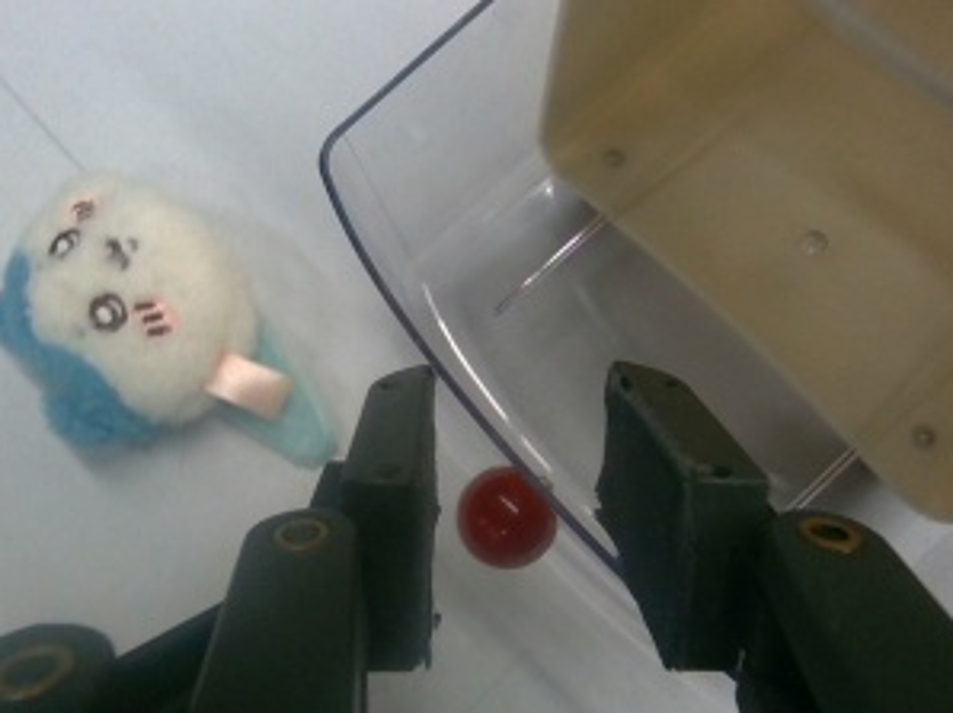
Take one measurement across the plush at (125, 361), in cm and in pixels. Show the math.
Actual size ≈ 5.1 cm
Edge pixels: (45, 406), (250, 293)
Size in pixels = √((250 - 45)² + (406 - 293)²) = 234 px
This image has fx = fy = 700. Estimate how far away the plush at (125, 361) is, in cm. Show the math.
Depth = focal length × actual size / size in pixels = 700 × 5.1 / 234 = 15.3 cm
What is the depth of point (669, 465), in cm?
7.9
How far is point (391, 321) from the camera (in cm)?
17.9
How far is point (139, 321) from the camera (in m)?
0.15
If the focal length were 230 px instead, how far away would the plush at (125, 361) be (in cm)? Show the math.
Depth = focal length × actual size / size in pixels = 230 × 5.1 / 234 = 5.0 cm
